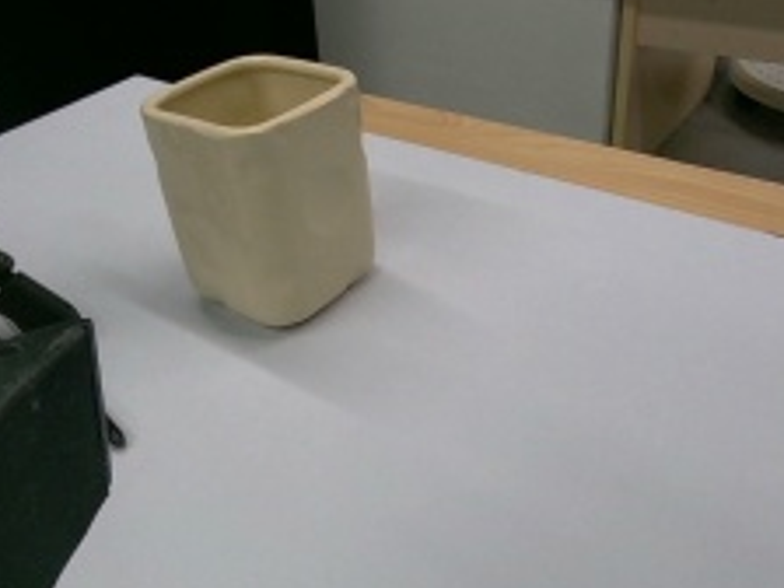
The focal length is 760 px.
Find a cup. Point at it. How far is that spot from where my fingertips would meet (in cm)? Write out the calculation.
Where the fingertips would meet: pixel (443, 358), depth ≈ 11.2 cm
Cup: pixel (267, 92), depth ≈ 38.4 cm
Ahead = object depth − fingertip depth = 38.4 − 11.2 = 27.2 cm
Right of the fingertips ≈ -6.7 cm
Down from the fingertips ≈ -11.5 cm
Total distance = √(ahead² + right² + down²) = √(27.2² + (-6.7)² + (-11.5)²) = 30.3 cm
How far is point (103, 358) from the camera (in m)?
0.370
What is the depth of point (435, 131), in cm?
58.7
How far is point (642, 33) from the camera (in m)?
1.466
